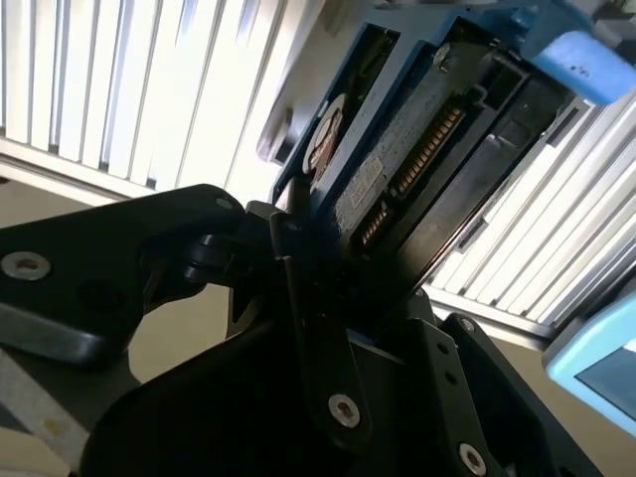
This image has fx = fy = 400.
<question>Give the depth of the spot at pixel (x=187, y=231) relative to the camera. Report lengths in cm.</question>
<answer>The camera is 9.6 centimeters from the spot at pixel (x=187, y=231).</answer>
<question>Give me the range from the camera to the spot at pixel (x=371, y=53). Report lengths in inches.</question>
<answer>Estimated at 6.3 inches.</answer>
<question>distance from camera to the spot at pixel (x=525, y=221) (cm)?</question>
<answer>35.7 centimeters from the camera.</answer>
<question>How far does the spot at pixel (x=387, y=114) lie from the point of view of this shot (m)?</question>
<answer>It's about 0.123 meters away.</answer>
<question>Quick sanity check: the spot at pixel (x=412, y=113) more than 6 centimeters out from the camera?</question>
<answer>Yes</answer>
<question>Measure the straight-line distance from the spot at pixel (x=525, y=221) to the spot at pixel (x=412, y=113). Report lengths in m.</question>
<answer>Somewhere around 0.297 meters.</answer>
